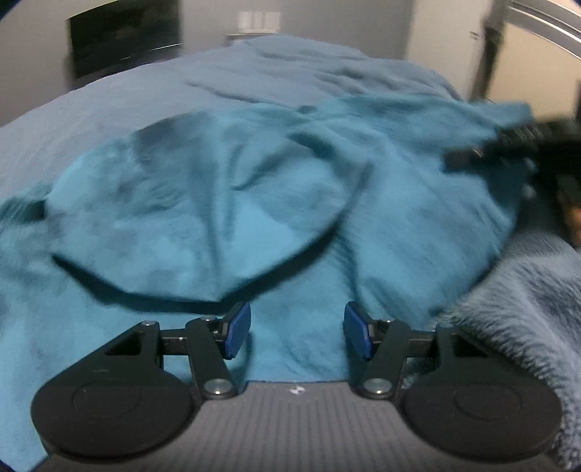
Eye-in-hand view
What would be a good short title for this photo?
Gripper over rumpled blue fabric
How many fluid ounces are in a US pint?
16 fluid ounces
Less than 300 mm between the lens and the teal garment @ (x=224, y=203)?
Yes.
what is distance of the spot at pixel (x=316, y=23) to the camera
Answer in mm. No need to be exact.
About 1729 mm.
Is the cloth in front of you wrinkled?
Yes, it lies in loose folds and creases.
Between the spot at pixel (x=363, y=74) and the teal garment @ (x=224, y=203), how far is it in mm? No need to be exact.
About 608 mm.
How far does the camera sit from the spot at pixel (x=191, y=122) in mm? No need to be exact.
About 245 mm.
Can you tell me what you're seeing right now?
I see rumpled blue cloth spread over a greyish surface, with black gripper fingers with blue tips in front of me and part of another dark gripper at the right holding up the fabric.
